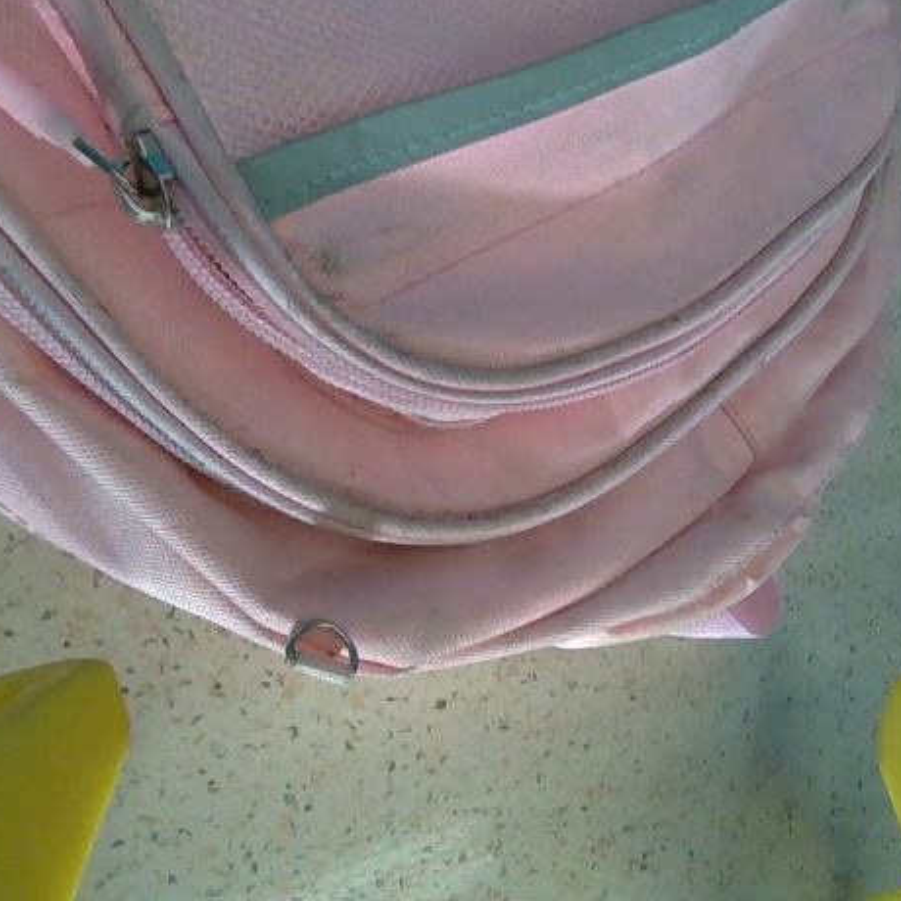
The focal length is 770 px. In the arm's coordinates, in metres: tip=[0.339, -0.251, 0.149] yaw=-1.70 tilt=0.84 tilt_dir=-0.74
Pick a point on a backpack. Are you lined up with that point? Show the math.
Backpack: at (414, 314)
Going straight down, the gripper lands at: (350, 667)
Offset right in the picture ≈ 0.002 m
Offset up in the picture ≈ 0.061 m
Picture right, in the arm's axes = (cos(yaw), sin(yaw)) = (cos(-1.70), sin(-1.70)) = (-0.129, -0.992)
Picture up, in the arm's axes = (-sin(yaw), cos(yaw)) = (0.992, -0.129)
Move = offset right × picture right + offset up × picture up = 0.002 × (-0.129, -0.992) + 0.061 × (0.992, -0.129) = (0.060, -0.010) m
New position = tip + move = (0.339, -0.251) + (0.060, -0.010) = (0.399, -0.261) m
Length of the move = √(0.060² + (-0.010)²) = 0.061 m
Lined up (within 0.02 m)? 0.061 ≥ 0.02, so no
